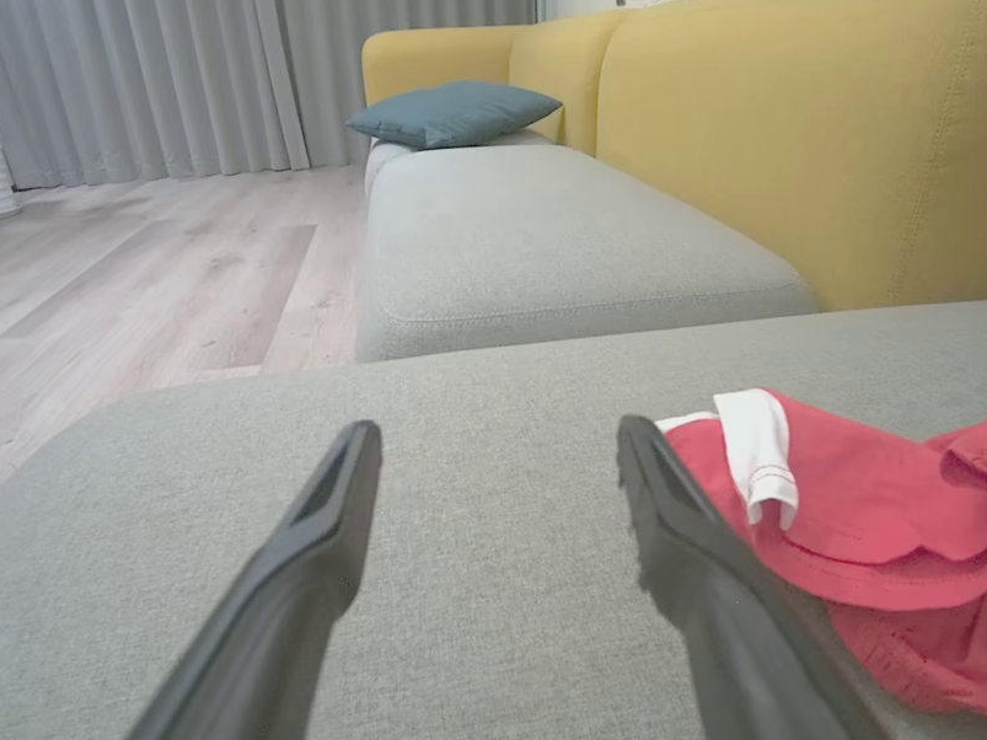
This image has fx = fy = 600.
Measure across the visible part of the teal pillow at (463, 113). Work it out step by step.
True size ≈ 66.1 cm
Edges: (347, 123), (562, 105)
Apparent size = √((562 − 347)² + (123 − 105)²) = 216 px
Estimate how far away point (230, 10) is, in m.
3.14
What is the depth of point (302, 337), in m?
1.45
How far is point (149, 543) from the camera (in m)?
0.32
